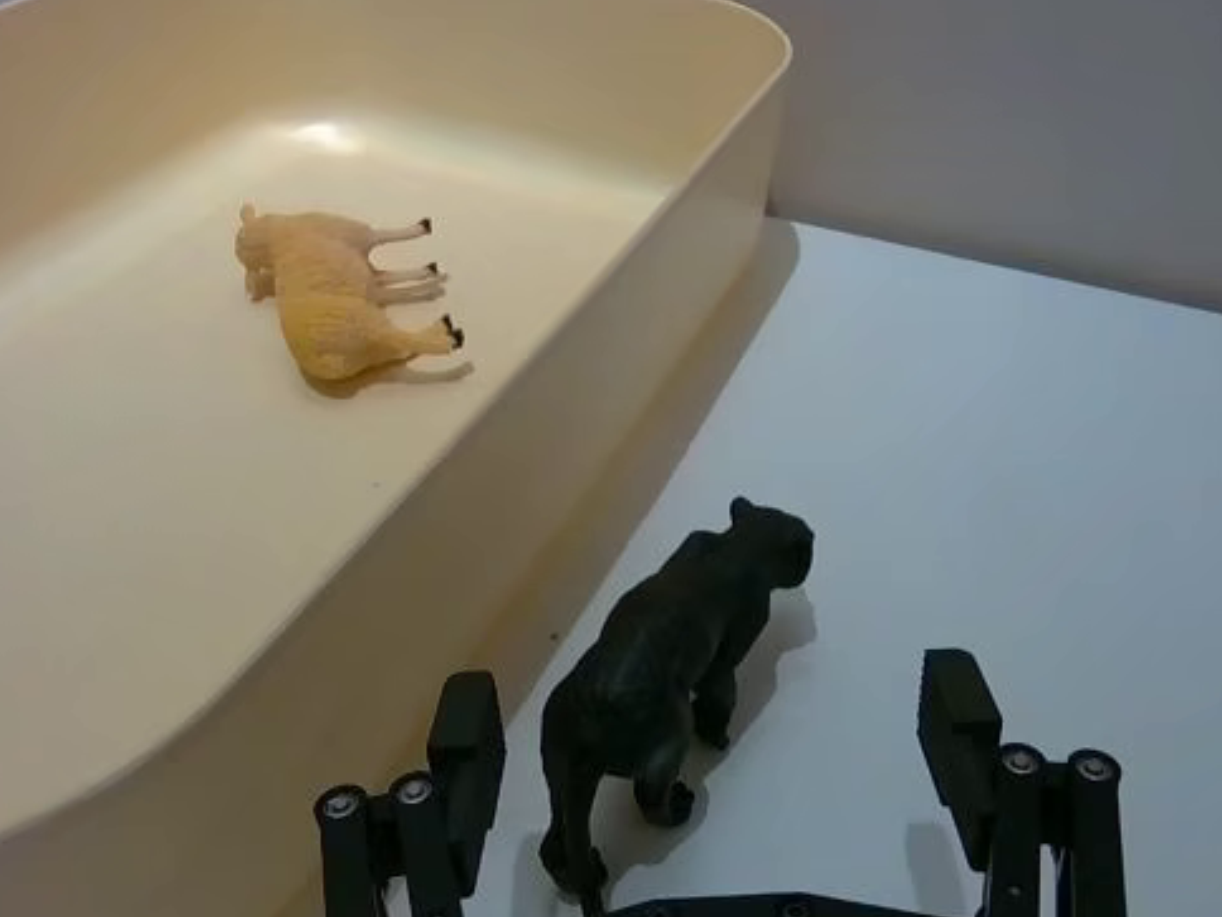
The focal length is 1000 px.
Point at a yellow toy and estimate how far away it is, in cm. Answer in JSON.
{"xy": [304, 258], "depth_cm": 31.8}
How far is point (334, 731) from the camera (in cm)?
17.8
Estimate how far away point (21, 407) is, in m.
0.308
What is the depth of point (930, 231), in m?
0.380
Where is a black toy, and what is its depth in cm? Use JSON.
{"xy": [652, 683], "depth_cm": 18.6}
